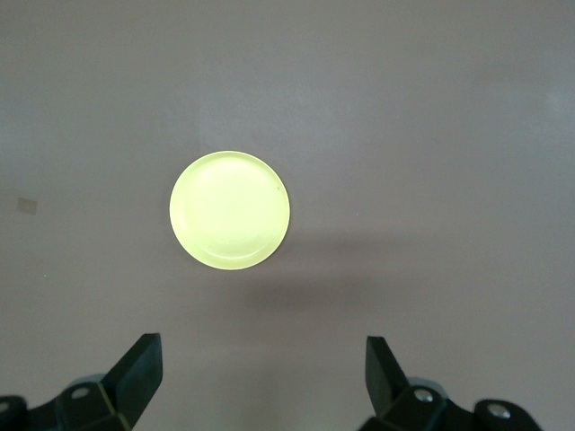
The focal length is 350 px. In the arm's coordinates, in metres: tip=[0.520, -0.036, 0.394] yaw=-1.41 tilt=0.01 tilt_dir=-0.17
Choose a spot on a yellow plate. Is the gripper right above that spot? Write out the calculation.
Yellow plate: at (228, 202)
Spot straight below the gripper: (279, 229)
Offset right in the image: about -0.080 m
Offset up in the image: about 0.044 m
Image right, in the arm's axes = (cos(yaw), sin(yaw)) = (cos(-1.41), sin(-1.41)) = (0.160, -0.987)
Image up, in the arm's axes = (-sin(yaw), cos(yaw)) = (0.987, 0.160)
Move = offset right * image right + offset up * image up = -0.080 * (0.160, -0.987) + 0.044 * (0.987, 0.160) = (0.031, 0.086) m
Goal = tip + move = (0.520, -0.036) + (0.031, 0.086) = (0.551, 0.050) m
Distance to move = sqrt(0.031^2 + 0.086^2) = 0.091 m
Lined up (within 0.02 m)? 0.091 >= 0.02, so no
